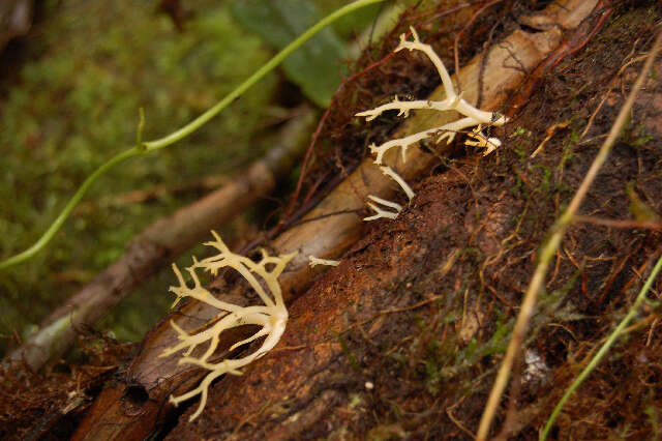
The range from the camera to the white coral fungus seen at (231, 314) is 15.7 cm.
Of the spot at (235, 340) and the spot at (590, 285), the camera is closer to the spot at (590, 285).
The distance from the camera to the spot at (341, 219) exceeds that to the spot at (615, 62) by 2.9 cm.
